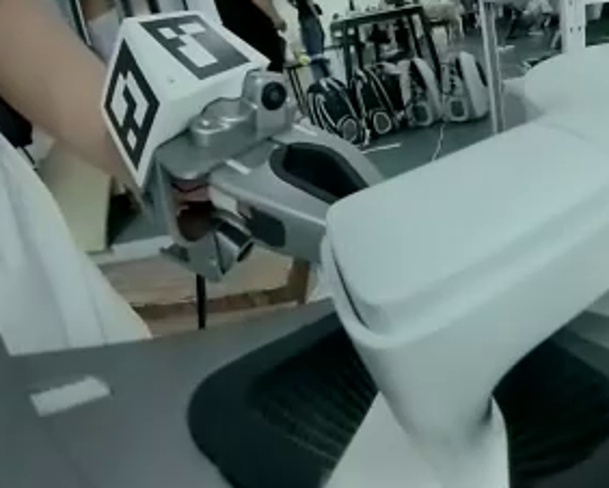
Which is nearer to us in this shot, point <208, 273> or point <443, 124>?
point <208, 273>
Judge whether point <389, 76> lies more than 100cm away from the camera. Yes or no?
Yes
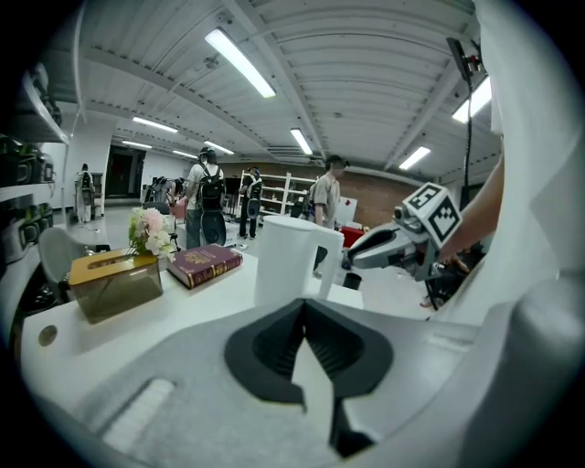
Which is nearer to us in this shot, point <325, 344> or point <356, 137>?
point <325, 344>
Judge whether point <315, 164> lies more than 260cm away from the camera. Yes or no?
Yes
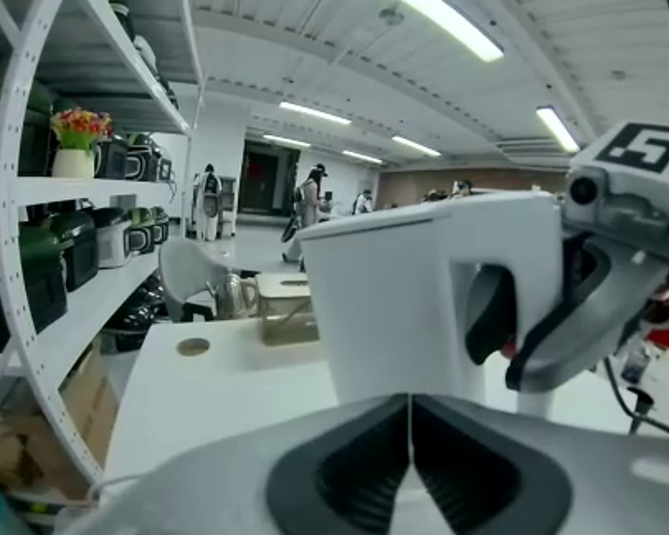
Which is nearer to us in this shot, point <213, 375> or point <303, 317>?
point <213, 375>
Judge whether point <436, 109> lies more than 500cm away from the camera. Yes or no?
No
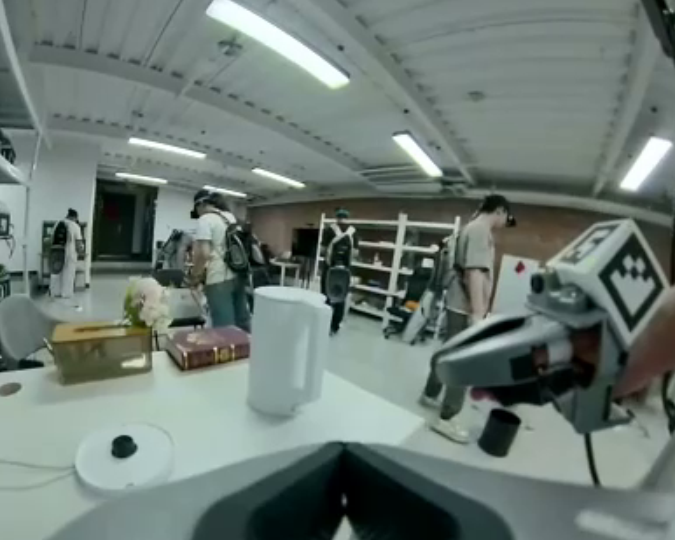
Which is nearer to us in this shot, point <394, 187> or point <420, 427>?
point <420, 427>
Judge whether point <156, 380> lies more than 20cm away from the camera. Yes or no?
Yes
